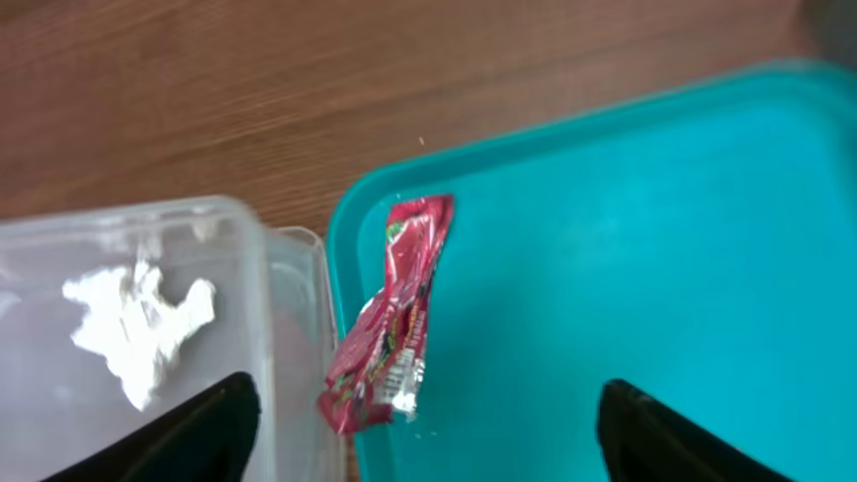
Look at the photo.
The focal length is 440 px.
Measure how far the teal tray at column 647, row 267 is from the gripper's fingertips. No need to be exact. about 19 centimeters
